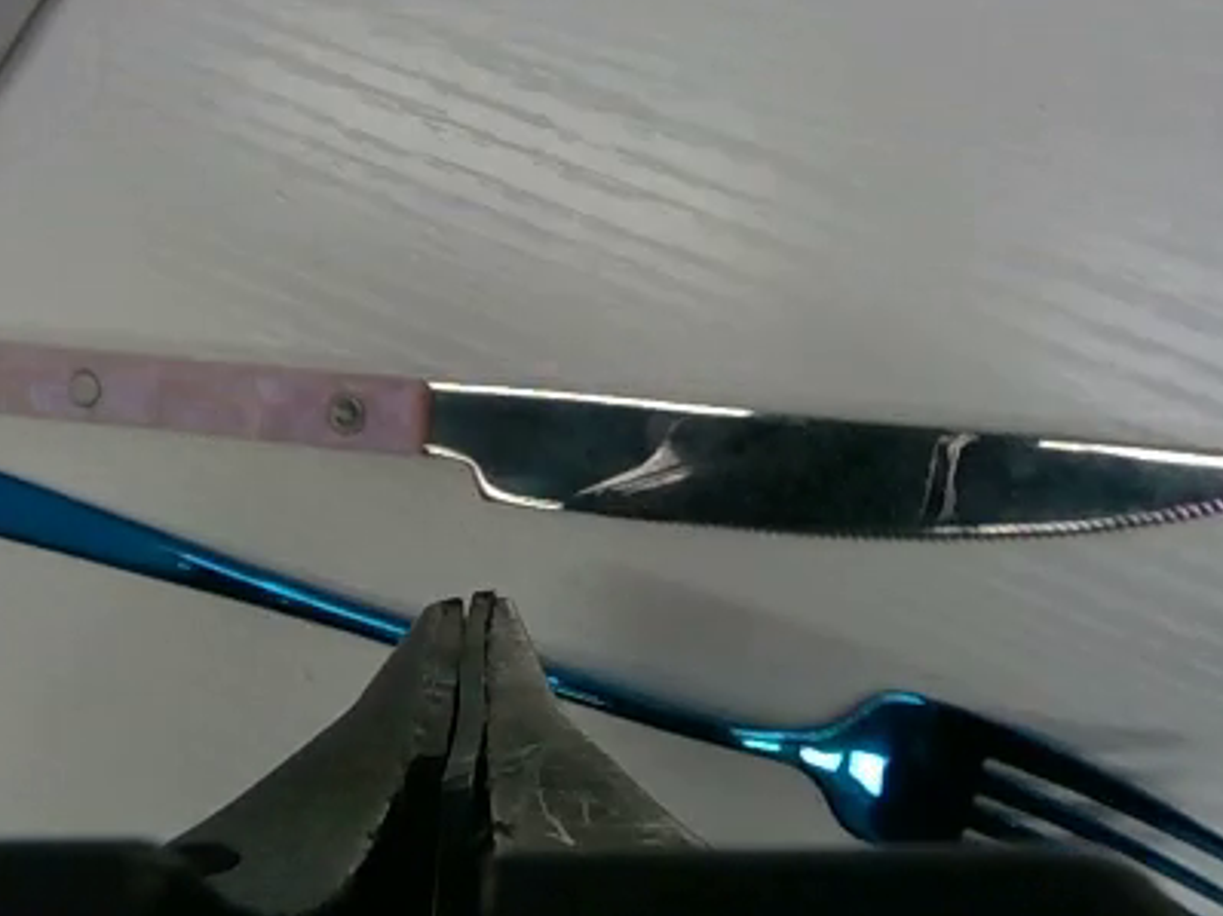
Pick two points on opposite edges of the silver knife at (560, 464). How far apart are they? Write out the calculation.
Physical span ≈ 1.7 cm
Endpoints: (556, 509), (567, 393)
Apparent span = sqrt((567 - 556)^2 + (509 - 393)^2) = 117 px
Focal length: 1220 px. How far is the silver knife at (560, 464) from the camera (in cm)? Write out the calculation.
Distance = focal length * physical span / apparent span = 1220 * 1.7 / 117 = 17.7 cm
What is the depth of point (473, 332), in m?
0.18
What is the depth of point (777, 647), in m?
0.17
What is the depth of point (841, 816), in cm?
17.5
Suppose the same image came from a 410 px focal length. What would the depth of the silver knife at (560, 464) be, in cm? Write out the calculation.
Distance = focal length * physical span / apparent span = 410 * 1.7 / 117 = 6.0 cm
